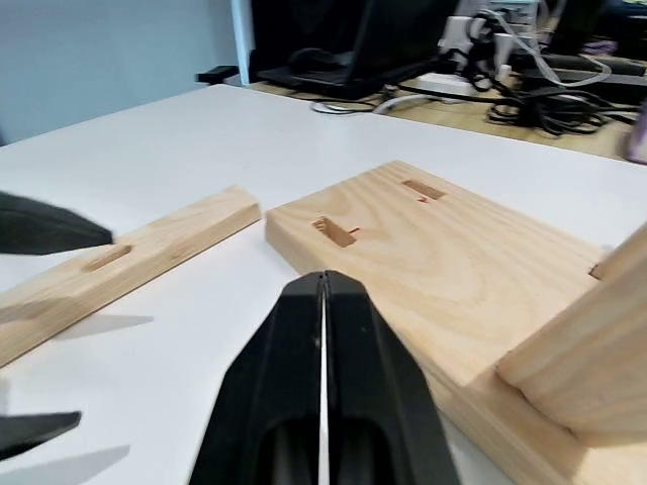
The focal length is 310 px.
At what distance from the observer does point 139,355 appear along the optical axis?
0.569ft

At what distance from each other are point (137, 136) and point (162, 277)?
1.009ft

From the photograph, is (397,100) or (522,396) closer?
(522,396)

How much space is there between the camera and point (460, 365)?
5.02 inches

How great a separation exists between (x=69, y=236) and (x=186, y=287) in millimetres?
83

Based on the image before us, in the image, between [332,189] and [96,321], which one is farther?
[332,189]

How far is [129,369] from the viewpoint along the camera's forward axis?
0.167 metres

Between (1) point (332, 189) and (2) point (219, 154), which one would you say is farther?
(2) point (219, 154)

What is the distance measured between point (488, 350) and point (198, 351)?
148 millimetres

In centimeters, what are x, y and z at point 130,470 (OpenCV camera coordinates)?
(-8.3, 9.0, 13.1)

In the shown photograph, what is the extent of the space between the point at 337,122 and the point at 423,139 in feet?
0.410

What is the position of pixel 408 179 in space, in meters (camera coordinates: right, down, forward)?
(0.069, -0.066, 0.247)

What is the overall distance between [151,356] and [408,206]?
18.7 centimetres

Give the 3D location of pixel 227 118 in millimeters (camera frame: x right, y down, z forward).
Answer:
(-143, -215, 463)

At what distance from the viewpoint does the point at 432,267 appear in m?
0.169

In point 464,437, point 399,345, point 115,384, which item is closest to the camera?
point 399,345

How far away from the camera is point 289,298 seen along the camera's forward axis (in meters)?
0.080

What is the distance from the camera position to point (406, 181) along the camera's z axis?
246 millimetres

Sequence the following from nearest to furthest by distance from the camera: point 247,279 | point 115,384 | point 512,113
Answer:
point 115,384
point 247,279
point 512,113

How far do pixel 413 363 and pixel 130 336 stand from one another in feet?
0.587

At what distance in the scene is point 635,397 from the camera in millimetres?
83

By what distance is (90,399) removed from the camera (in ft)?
0.511

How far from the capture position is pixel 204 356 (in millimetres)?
171
